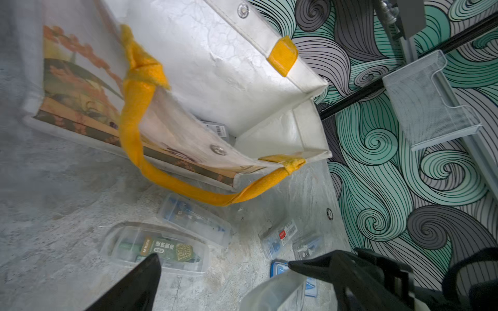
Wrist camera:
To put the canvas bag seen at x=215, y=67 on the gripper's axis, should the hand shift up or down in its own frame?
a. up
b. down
a
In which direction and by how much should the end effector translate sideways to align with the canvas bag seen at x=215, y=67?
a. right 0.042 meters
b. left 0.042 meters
b
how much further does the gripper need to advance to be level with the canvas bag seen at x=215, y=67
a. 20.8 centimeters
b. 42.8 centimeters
a
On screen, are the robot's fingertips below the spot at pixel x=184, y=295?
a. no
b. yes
a
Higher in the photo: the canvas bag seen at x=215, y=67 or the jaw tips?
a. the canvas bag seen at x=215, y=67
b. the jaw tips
a
